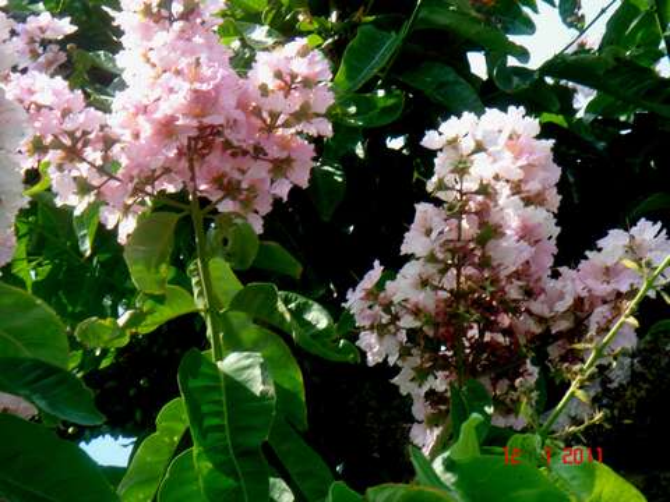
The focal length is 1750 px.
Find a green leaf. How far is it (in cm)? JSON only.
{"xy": [296, 320], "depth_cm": 147.3}
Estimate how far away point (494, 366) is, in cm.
139.9
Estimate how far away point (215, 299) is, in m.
1.41
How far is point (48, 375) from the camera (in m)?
1.17
